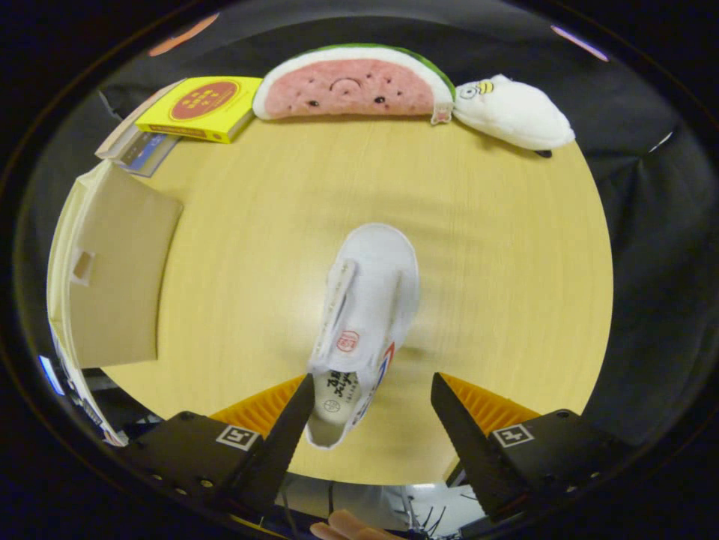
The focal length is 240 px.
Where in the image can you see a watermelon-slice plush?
[353, 82]

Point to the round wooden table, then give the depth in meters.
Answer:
(506,247), 0.251 meters

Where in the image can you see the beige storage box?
[109,270]

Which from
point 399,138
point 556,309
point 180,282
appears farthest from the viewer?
point 399,138

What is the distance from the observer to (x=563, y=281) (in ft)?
0.77

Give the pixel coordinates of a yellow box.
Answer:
[203, 105]

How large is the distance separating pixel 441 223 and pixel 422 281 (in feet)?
0.27

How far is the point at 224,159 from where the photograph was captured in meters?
0.30

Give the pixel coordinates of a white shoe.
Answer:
(368, 315)

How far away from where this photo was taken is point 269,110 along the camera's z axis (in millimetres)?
263

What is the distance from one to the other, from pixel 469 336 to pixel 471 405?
0.15 meters

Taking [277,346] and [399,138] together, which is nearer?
[277,346]

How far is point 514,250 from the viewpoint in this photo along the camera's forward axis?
249 mm

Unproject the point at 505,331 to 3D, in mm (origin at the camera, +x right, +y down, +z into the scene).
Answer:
(160, 78, 224)

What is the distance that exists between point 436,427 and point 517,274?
8.81 inches

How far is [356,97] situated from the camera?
24.0cm

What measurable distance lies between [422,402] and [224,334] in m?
0.23

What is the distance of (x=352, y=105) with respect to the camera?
0.842ft

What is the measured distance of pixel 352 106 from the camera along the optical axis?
0.26 meters

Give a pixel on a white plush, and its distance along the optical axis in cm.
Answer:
[513,112], 20.2 cm

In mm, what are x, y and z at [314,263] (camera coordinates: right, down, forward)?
(-49, -8, 256)

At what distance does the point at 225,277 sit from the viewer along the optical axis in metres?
0.26

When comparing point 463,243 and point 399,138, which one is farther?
point 399,138
